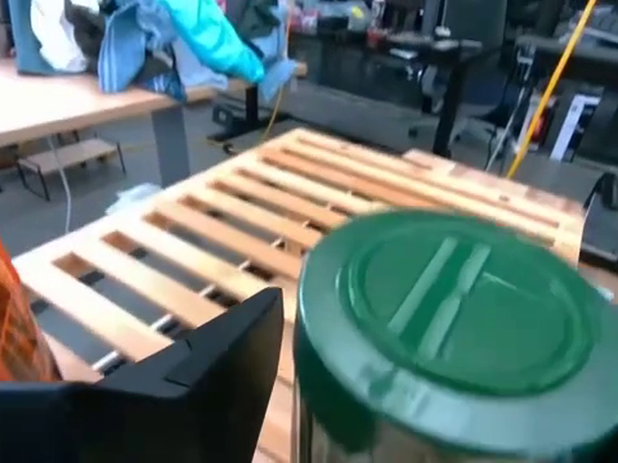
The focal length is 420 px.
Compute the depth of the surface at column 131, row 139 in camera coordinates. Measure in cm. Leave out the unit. 308.7
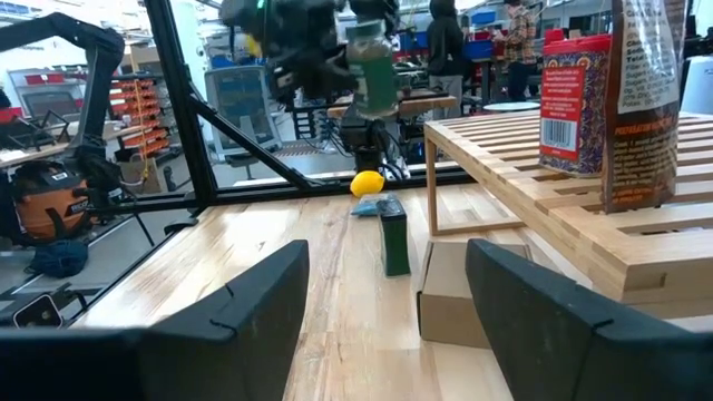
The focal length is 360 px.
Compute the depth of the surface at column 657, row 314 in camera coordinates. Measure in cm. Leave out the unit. 13.8
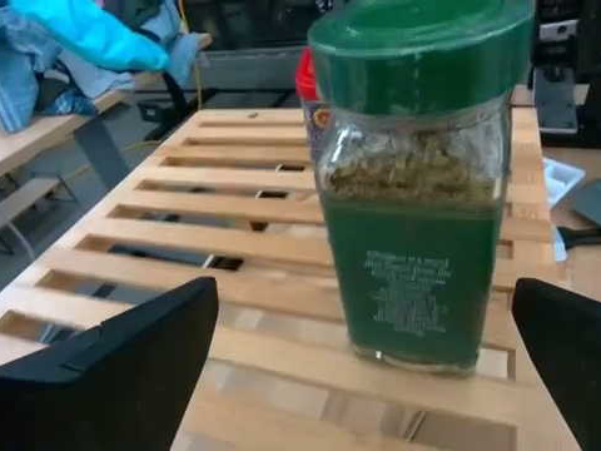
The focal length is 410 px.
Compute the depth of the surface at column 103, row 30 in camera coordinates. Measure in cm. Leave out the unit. 110.4
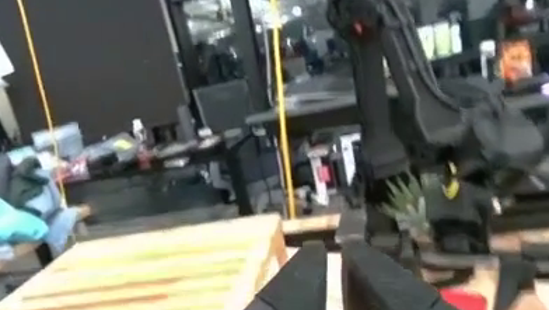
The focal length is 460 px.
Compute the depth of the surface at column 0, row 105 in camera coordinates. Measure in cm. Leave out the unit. 359.3
